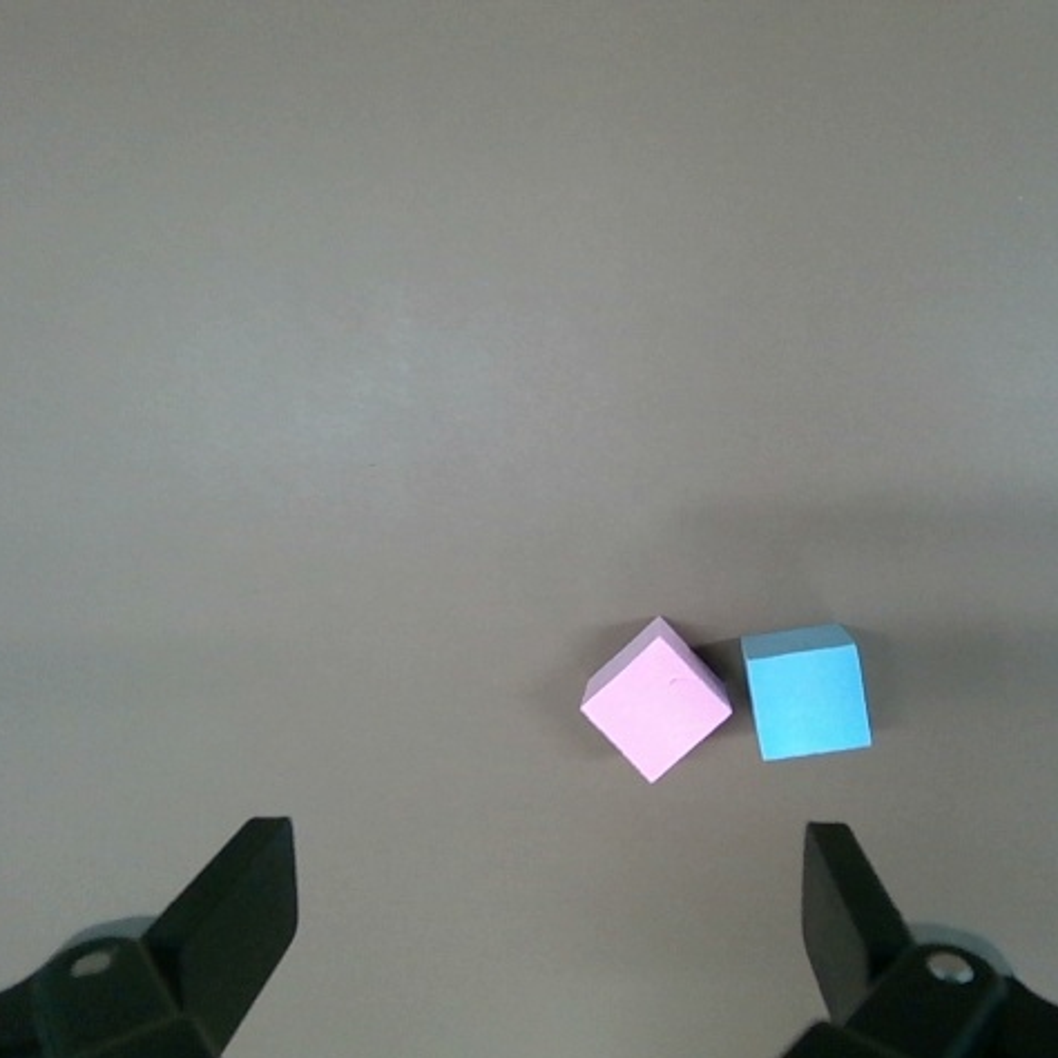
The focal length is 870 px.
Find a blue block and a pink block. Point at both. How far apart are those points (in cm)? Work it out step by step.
Blue block: pixel (806, 679), depth ≈ 48.2 cm
Pink block: pixel (657, 701), depth ≈ 48.9 cm
Offset across the image ≈ 8.4 cm
Depth offset = 48.9 - 48.2 = 0.7 cm
Total distance = √(offset across the image² + depth offset²) = √(8.4² + 0.7²) = 8.4 cm
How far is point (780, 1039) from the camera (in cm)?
57.0
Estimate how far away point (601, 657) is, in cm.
54.8
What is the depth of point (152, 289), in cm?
54.0
